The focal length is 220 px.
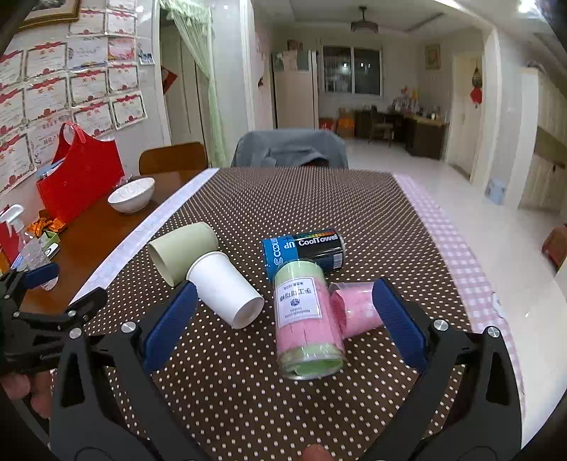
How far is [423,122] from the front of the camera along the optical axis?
9.389 feet

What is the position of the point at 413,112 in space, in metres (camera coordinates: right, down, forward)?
(2.766, -2.305, 3.693)

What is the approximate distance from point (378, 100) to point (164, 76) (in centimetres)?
425.7

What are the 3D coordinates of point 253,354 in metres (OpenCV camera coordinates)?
(-0.037, 0.157, 0.219)

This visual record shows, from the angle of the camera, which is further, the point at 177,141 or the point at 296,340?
the point at 177,141

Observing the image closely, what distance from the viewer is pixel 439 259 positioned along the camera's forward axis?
31.5 cm

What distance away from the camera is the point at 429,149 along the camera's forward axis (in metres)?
3.07

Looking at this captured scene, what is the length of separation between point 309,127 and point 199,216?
3524 millimetres

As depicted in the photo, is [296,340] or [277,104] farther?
[277,104]

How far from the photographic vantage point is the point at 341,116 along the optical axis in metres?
4.31

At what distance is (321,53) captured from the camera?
3678mm

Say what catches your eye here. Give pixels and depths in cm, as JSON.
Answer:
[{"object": "pink cup", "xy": [358, 309], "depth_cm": 20.8}]

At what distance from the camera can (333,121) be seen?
14.251ft

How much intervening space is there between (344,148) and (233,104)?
168.7cm

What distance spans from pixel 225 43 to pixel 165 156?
1.72 meters

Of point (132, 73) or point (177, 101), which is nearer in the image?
point (132, 73)

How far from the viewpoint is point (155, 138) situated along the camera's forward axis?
49.37 inches

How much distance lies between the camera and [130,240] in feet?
1.35
